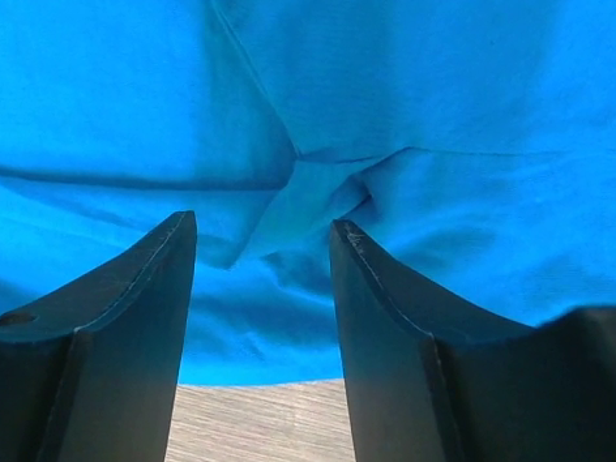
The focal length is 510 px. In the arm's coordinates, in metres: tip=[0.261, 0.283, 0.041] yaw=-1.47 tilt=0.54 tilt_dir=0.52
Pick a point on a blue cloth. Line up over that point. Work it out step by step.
Blue cloth: pixel (426, 48)
Going straight down, the gripper lands at: (273, 205)
Offset right in the picture ≈ 0.041 m
Offset up in the picture ≈ 0.052 m
Picture right, in the arm's axes = (cos(yaw), sin(yaw)) = (cos(-1.47), sin(-1.47)) = (0.101, -0.995)
Picture up, in the arm's axes = (-sin(yaw), cos(yaw)) = (0.995, 0.101)
Move = offset right · picture right + offset up · picture up = 0.041 · (0.101, -0.995) + 0.052 · (0.995, 0.101) = (0.056, -0.036) m
New position = tip + move = (0.261, 0.283) + (0.056, -0.036) = (0.317, 0.247) m
Length of the move = √(0.056² + (-0.036)²) = 0.067 m
Already lined up (within 0.02 m)? 0.067 ≥ 0.02, so no
